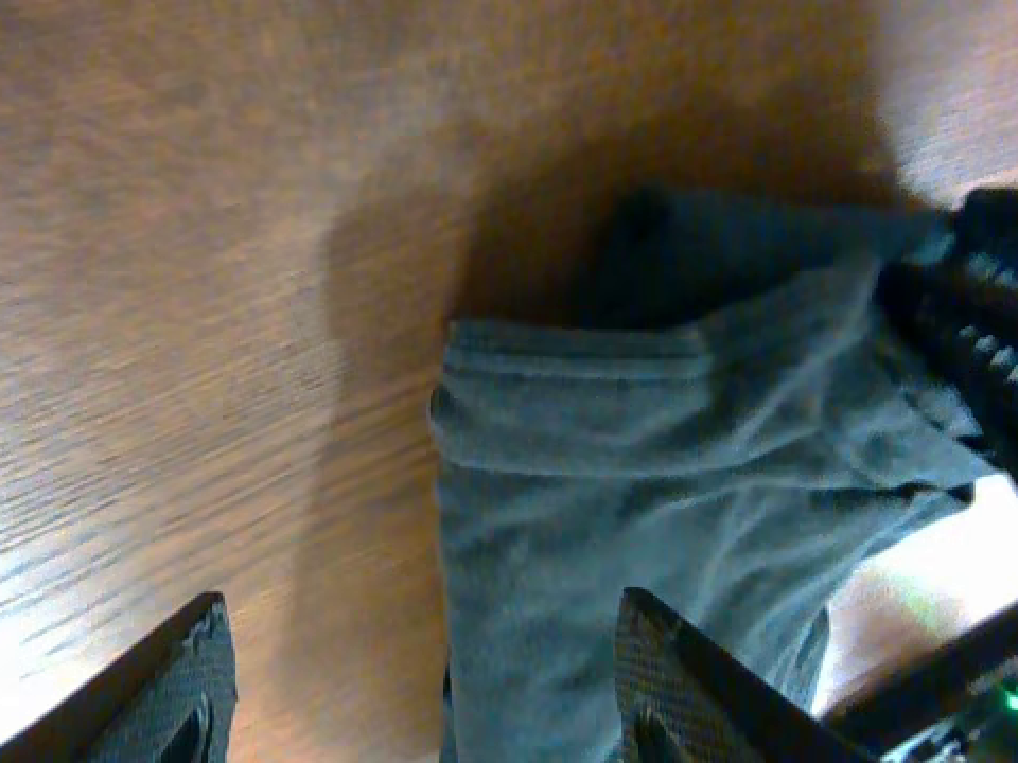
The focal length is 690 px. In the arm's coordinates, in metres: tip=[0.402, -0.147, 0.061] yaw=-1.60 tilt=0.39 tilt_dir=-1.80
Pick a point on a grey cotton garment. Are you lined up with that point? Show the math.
Grey cotton garment: pixel (703, 446)
Spot straight below the gripper: (304, 380)
Offset right in the image ≈ 0.090 m
Offset up in the image ≈ -0.020 m
Image right, in the arm's axes = (cos(yaw), sin(yaw)) = (cos(-1.60), sin(-1.60)) = (-0.029, -1.000)
Image up, in the arm's axes = (-sin(yaw), cos(yaw)) = (1.000, -0.029)
Move = offset right * image right + offset up * image up = 0.090 * (-0.029, -1.000) + (-0.020) * (1.000, -0.029) = (-0.023, -0.089) m
New position = tip + move = (0.402, -0.147) + (-0.023, -0.089) = (0.379, -0.236) m
Distance to move = sqrt((-0.023)^2 + (-0.089)^2) = 0.092 m
Lined up (within 0.02 m)? 0.092 >= 0.02, so no
